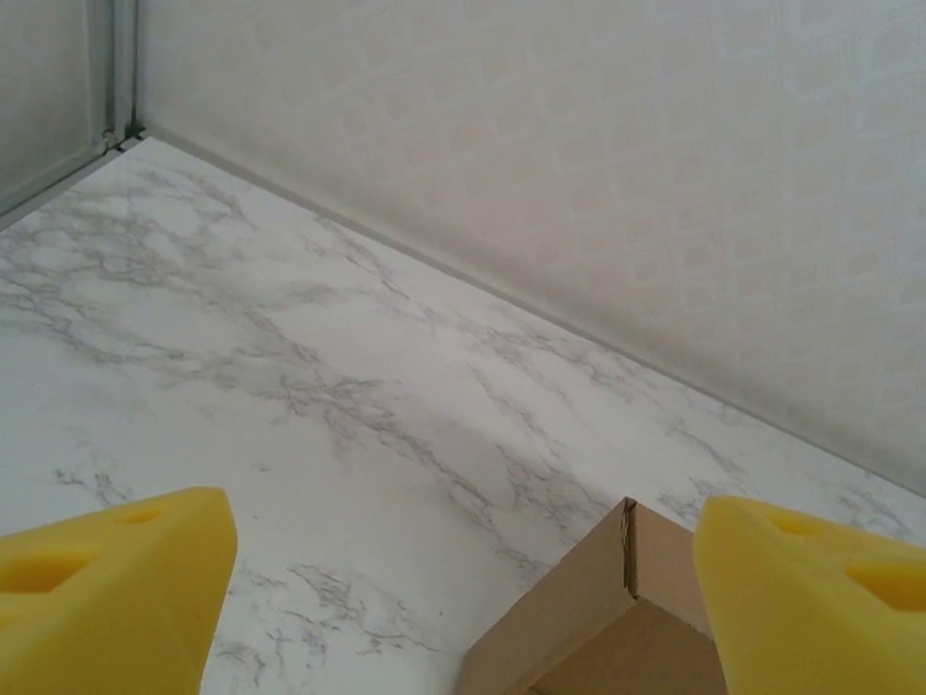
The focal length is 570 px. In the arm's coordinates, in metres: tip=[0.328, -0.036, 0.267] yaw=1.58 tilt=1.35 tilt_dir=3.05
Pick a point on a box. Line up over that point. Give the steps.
Box: at (615, 618)
Going straight down, the gripper lands: below the image
Gap right in the image ≈ 0.112 m
Gap up in the image ≈ 0.038 m
Image right, in the arm's axes = (cos(yaw), sin(yaw)) = (cos(1.58), sin(1.58)) = (-0.009, 1.000)
Image up, in the arm's axes = (-sin(yaw), cos(yaw)) = (-1.000, -0.009)
Move = gap right × image right + gap up × image up = 0.112 × (-0.009, 1.000) + 0.038 × (-1.000, -0.009) = (-0.039, 0.112) m
Target = tip + move = (0.328, -0.036) + (-0.039, 0.112) = (0.289, 0.076) m
Length of the move = √((-0.039)² + 0.112²) = 0.119 m
Lined up to begin with (within 0.02 m)? 0.119 ≥ 0.02, so no
